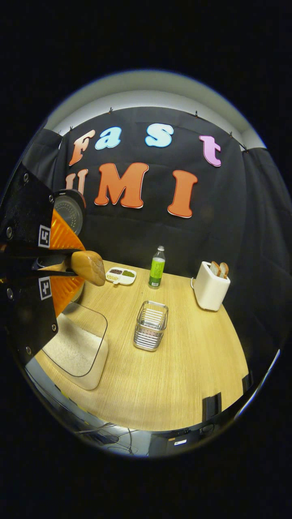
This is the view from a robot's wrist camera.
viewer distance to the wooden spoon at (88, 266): 9.8 cm
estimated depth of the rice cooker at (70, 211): 37.6 cm
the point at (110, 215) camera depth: 78.9 cm
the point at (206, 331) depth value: 37.4 cm
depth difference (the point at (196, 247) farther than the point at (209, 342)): 44.5 cm
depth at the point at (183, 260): 81.5 cm
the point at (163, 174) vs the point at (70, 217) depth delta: 25.5 cm
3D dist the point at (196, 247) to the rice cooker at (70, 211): 79.6 cm
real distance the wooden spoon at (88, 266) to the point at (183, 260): 79.8 cm
